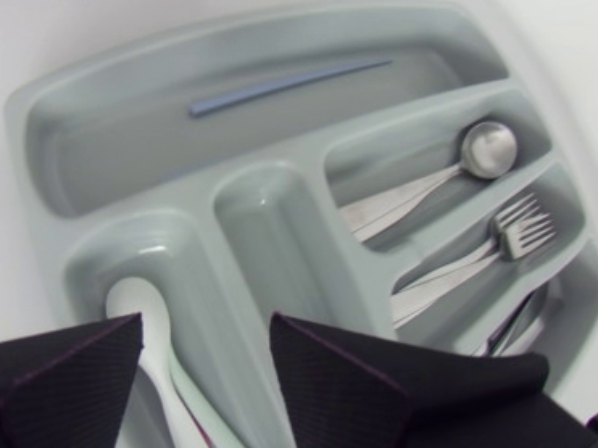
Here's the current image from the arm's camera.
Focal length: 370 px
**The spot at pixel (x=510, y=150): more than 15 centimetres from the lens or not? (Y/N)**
Y

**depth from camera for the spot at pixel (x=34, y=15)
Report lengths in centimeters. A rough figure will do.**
18

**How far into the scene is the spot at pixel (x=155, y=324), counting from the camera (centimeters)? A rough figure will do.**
15

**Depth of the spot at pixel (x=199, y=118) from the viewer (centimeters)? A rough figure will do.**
20

